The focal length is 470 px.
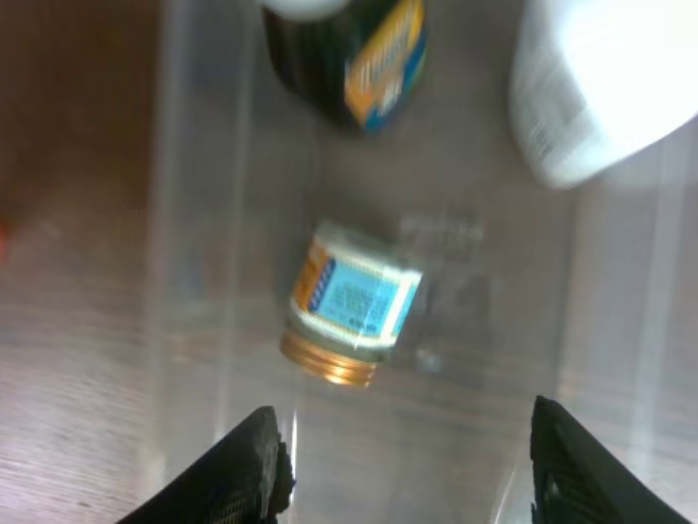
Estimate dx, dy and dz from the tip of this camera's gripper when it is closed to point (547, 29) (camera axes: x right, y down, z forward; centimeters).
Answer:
(3.6, -8.5, 0.3)

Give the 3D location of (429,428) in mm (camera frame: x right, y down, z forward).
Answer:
(36, 73, 205)

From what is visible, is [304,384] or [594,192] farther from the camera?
[304,384]

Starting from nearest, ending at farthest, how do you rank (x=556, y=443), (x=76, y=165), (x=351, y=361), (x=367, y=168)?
(x=556, y=443) < (x=351, y=361) < (x=367, y=168) < (x=76, y=165)

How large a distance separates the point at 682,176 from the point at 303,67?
15.7 centimetres

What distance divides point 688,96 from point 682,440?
158mm

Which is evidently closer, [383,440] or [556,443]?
[556,443]

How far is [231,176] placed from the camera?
8.57 inches

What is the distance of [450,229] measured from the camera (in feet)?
0.655

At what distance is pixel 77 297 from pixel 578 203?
0.233 metres

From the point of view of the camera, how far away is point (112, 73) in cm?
22.7

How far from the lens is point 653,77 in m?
0.091

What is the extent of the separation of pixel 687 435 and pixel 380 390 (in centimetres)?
13.0

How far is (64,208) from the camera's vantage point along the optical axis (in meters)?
0.234

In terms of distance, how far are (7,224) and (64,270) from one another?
3.7 cm

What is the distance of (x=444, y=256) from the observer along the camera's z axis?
0.201 m

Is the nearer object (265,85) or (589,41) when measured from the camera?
(589,41)

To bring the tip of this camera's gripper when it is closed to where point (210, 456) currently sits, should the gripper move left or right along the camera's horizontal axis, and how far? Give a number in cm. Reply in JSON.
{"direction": "left", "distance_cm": 2.8}

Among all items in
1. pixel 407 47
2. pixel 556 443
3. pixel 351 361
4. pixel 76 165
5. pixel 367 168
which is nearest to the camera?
pixel 556 443

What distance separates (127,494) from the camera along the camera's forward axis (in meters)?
0.235

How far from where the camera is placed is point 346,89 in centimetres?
14.4

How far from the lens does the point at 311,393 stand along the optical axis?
215 mm

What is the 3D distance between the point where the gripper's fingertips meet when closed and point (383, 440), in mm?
124

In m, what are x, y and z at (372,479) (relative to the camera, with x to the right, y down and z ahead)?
(0.011, 0.098, 0.211)

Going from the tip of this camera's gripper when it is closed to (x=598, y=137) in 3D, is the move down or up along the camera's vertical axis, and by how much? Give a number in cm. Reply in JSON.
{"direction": "up", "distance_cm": 6.4}

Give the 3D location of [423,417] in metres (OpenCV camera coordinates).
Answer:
(0.033, 0.068, 0.206)

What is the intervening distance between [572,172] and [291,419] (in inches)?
6.19
